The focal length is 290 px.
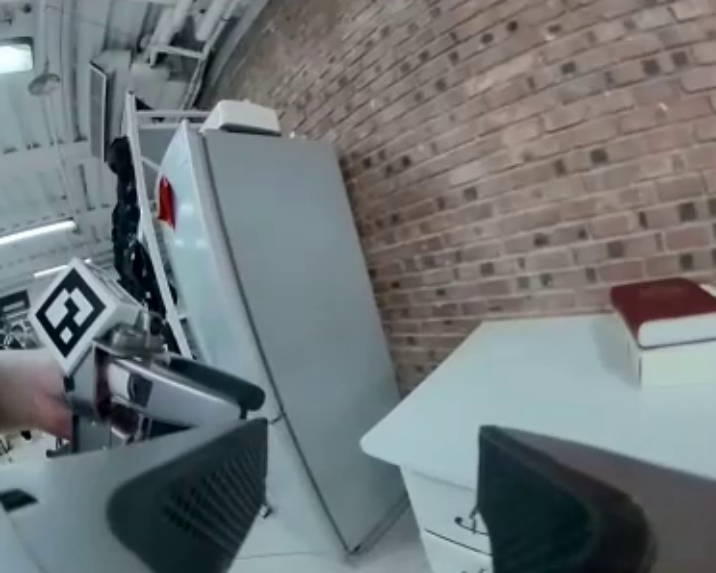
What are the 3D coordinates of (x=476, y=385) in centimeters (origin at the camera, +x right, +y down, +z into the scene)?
(23.5, 19.9, 53.5)

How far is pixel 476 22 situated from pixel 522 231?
62.4cm

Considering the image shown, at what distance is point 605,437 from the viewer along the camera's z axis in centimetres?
28.4

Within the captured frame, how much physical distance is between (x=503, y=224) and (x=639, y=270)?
0.381m

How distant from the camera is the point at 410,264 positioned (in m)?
1.006

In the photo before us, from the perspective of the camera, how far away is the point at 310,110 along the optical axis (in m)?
1.133

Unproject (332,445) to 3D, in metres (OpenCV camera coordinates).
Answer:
(-0.086, 0.508, 0.860)

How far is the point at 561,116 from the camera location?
56.4 cm

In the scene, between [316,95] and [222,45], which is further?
[222,45]

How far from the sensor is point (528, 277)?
29.19 inches

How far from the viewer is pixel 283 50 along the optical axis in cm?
114.9

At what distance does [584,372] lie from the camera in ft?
1.435

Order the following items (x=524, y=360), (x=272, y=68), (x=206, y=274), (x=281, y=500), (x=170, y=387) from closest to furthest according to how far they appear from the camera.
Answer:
(x=170, y=387), (x=524, y=360), (x=206, y=274), (x=281, y=500), (x=272, y=68)

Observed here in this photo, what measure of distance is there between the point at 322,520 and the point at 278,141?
4.038 feet

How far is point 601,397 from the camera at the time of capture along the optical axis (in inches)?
14.10

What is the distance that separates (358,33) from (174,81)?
1455 mm

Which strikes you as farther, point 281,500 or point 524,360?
point 281,500

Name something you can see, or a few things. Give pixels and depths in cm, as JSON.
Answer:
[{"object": "drawers", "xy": [459, 535], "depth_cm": 43.5}]
